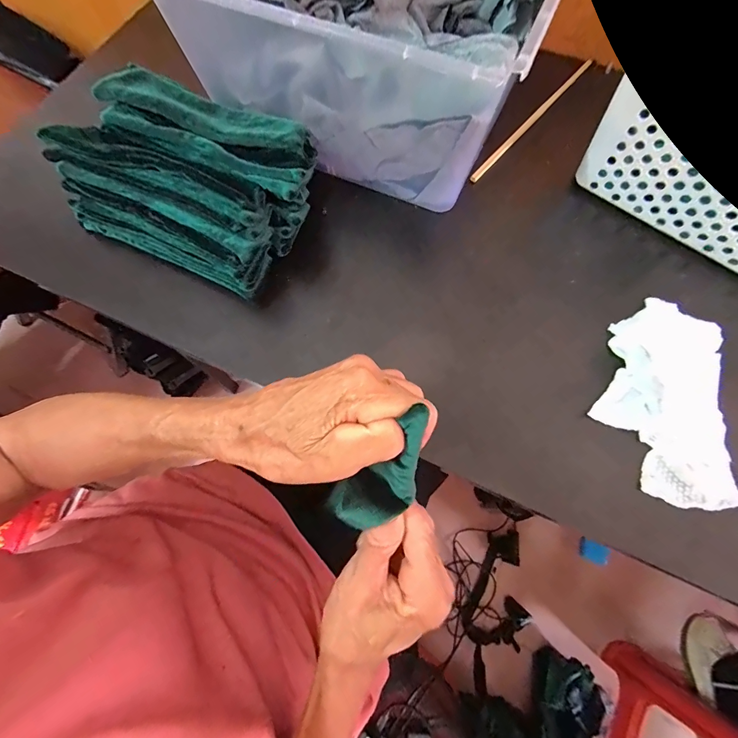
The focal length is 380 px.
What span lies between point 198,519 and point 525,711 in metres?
0.875

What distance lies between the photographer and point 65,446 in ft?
0.830

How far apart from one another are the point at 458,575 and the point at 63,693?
909mm

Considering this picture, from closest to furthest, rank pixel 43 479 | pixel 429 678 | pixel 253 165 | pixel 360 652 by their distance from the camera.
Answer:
pixel 360 652 → pixel 43 479 → pixel 253 165 → pixel 429 678

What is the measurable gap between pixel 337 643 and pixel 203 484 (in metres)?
0.250

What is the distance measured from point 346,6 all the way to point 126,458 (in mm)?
423

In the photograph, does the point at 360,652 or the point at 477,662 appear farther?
the point at 477,662

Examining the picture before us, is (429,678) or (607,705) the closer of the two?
(429,678)

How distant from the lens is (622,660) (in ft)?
2.783

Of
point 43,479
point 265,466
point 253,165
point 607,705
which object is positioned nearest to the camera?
point 265,466

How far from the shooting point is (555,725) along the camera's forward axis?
75.7 centimetres

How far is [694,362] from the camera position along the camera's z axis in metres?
0.297

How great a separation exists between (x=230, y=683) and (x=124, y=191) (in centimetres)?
36.7

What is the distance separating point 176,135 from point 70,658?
35.2 cm

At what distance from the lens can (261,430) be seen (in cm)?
19.2

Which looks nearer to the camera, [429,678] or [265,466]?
[265,466]

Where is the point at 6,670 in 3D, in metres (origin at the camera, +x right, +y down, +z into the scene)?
(-0.158, 0.132, 0.166)

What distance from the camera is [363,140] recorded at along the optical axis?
0.319 m

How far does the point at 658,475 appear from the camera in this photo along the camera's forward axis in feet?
0.920

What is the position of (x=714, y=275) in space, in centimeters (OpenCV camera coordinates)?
(31.8, -8.6, 34.8)

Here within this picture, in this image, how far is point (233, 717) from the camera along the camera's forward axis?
22.7 centimetres

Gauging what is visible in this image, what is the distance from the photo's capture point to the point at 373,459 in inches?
7.53

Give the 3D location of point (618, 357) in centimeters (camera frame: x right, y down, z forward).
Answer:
(20.4, -0.9, 30.9)
